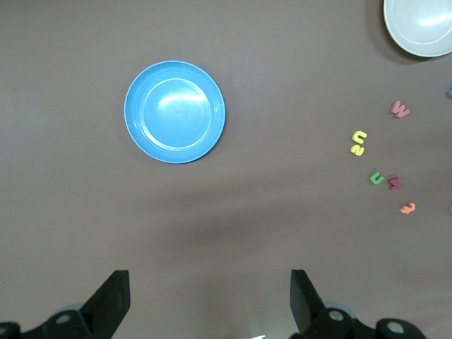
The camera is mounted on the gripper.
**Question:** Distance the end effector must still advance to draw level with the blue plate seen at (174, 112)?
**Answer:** Roughly 40.0 centimetres ahead of the tips.

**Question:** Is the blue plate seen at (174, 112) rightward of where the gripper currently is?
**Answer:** No

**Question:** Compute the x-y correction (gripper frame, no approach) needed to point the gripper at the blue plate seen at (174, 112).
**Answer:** It's 9.8 centimetres left and 14.8 centimetres up in the gripper's frame.

